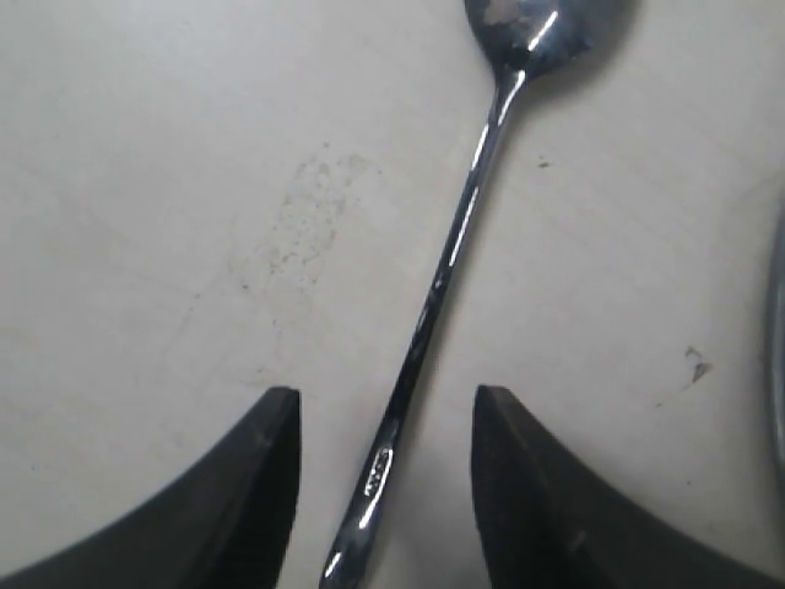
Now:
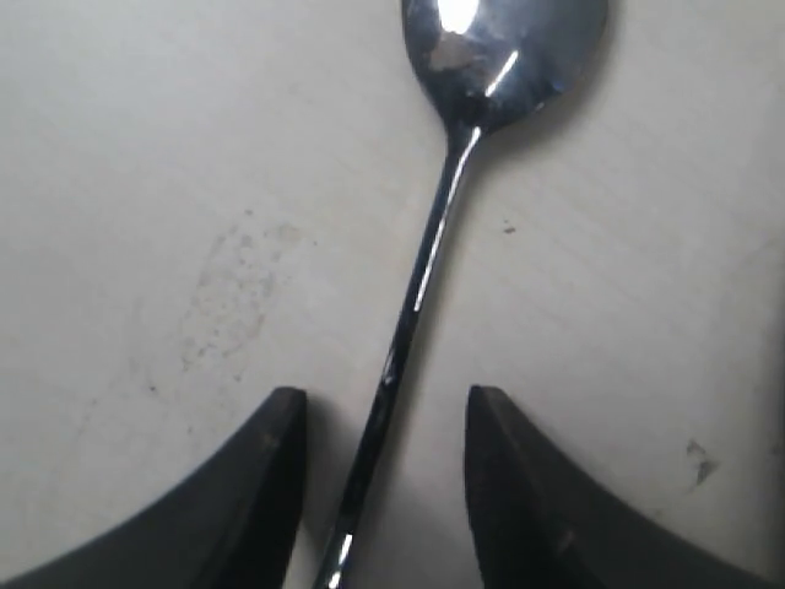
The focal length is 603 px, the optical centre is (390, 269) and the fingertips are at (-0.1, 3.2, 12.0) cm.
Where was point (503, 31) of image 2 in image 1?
out of view
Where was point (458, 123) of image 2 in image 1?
[504, 69]
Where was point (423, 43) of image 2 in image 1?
[479, 1]
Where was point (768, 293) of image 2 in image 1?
[761, 224]
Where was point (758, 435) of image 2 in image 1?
[747, 343]
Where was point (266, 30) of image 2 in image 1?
out of view
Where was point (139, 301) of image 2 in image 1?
[235, 215]
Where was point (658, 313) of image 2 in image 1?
[665, 238]
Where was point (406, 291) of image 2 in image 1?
[454, 215]
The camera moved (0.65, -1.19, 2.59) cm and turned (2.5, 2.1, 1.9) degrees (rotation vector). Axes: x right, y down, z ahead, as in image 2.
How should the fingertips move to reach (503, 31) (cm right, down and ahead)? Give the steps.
Same point in image 1: out of view, so can't triangulate
Depth ≈ 11.3 cm
Right of the camera = (x - centre x) · depth / focal length = (503 - 390) · 11.3 / 603 = 2.1 cm
Down from the camera = (y - centre y) · depth / focal length = (31 - 269) · 11.3 / 603 = -4.5 cm
From the fingertips = (right, down, depth) - fingertips = (2.1, -4.5, 11.3) - (-0.1, 3.2, 12.0) = (2.2, -7.7, -0.7) cm
Between the fingers? no
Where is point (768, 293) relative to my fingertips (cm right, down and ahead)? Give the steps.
Same point in image 1: (761, 224)
Lens distortion: small
Corrected for the turn = (761, 224) rotated by (-2.5, -2.1, -1.9) degrees = (729, 239)
Parallax in y = 239 - 293 = -54 px
Pixels from centre = 239 - 269 = -30 px
Depth = (focal length · move down - pixels from centre · move ahead) / parallax = (603 · (-1.19) - (-30) · 2.59) / (-54) = (-717.57 - (-77.7)) / (-54) = -639.87 / (-54) = 11.8 cm
Right of the camera = (x - centre x) · depth / focal length = (768 - 390) · 11.8 / 603 = 7.4 cm
Down from the camera = (y - centre y) · depth / focal length = (293 - 269) · 11.8 / 603 = 0.5 cm
From the fingertips = (right, down, depth) - fingertips = (7.4, 0.5, 11.8) - (-0.1, 3.2, 12.0) = (7.5, -2.7, -0.2) cm
Between the fingers? no
